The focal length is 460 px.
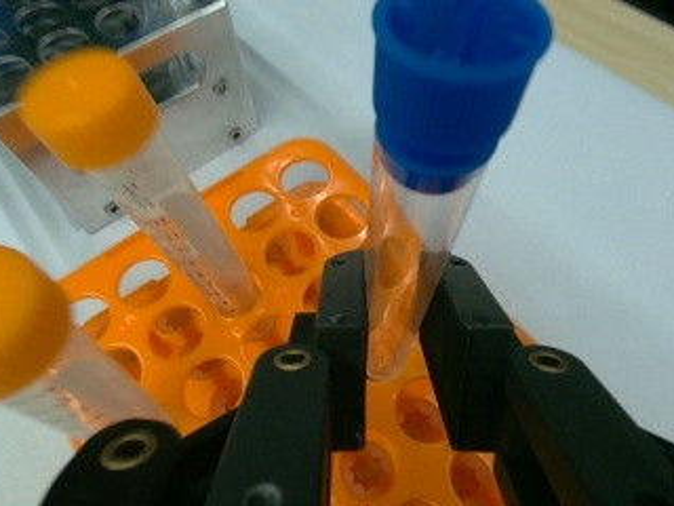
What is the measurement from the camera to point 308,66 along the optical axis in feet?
0.90

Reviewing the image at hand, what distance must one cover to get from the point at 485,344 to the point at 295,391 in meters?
0.03

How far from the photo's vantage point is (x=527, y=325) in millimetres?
189

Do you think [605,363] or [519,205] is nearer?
[605,363]

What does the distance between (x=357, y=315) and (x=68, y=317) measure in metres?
0.04

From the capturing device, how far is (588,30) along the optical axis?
31.1cm

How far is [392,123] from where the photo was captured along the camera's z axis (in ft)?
0.15

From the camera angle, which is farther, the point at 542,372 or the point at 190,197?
the point at 190,197

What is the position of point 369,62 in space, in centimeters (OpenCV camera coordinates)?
(2.0, -11.4, 27.3)

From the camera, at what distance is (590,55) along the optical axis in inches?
11.74

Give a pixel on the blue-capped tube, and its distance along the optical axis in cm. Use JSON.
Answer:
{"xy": [428, 199], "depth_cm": 5.3}

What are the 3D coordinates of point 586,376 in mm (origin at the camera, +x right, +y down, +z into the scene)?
(35, 17, 63)

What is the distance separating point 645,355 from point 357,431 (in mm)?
159

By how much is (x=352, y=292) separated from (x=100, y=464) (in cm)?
4.6

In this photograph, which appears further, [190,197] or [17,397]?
[190,197]

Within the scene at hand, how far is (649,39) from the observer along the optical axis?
0.999 ft

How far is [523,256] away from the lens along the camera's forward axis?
0.674ft

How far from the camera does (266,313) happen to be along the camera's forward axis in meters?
0.15

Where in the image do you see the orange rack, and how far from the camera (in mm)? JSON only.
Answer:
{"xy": [291, 254], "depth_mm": 159}
